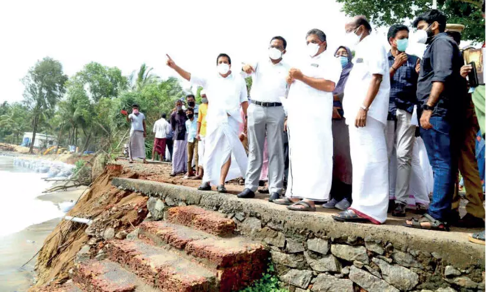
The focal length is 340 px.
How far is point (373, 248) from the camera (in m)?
2.64
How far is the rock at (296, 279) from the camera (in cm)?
310.5
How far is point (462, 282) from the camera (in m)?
2.19
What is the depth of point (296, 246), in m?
3.19
